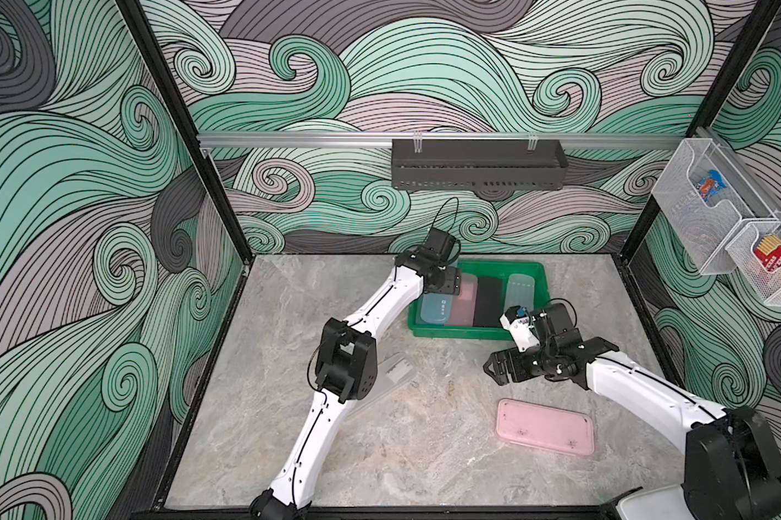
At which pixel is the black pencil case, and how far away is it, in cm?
(488, 301), 110.6 cm
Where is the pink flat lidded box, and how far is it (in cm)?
(568, 431), 85.5 cm
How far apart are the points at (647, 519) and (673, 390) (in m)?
0.225
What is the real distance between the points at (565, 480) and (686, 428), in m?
0.428
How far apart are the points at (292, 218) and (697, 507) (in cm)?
109.6
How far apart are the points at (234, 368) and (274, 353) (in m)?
0.098
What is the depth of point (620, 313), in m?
1.097
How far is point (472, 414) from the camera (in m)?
0.913
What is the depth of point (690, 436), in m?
0.441
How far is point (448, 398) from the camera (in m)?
0.936
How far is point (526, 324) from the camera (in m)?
0.799
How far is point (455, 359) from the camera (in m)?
1.007
